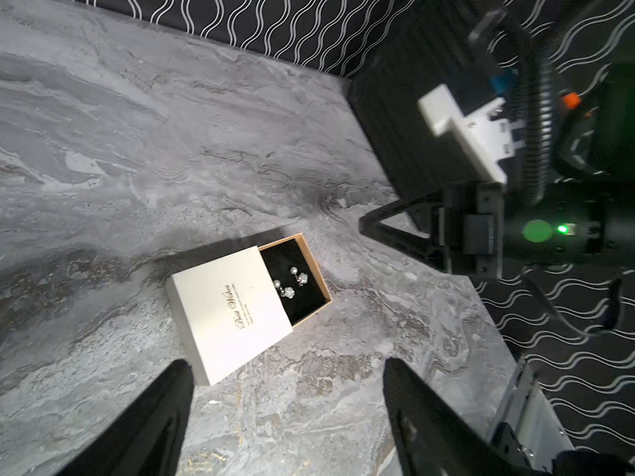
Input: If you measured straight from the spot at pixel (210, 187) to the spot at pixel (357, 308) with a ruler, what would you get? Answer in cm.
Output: 25.4cm.
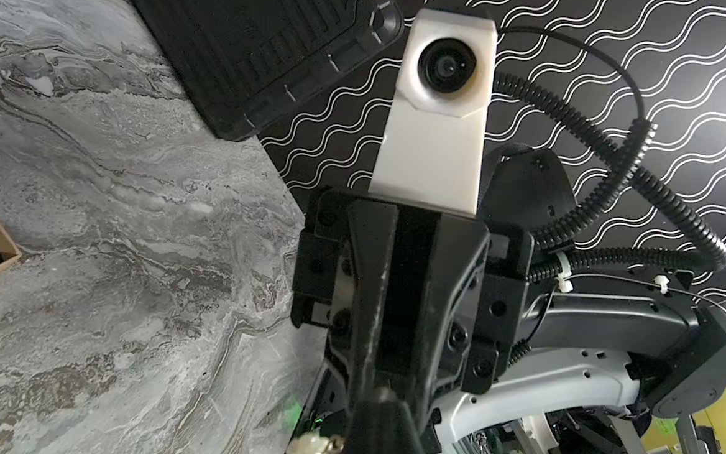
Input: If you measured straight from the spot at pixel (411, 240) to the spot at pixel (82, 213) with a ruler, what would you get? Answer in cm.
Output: 31.2cm.
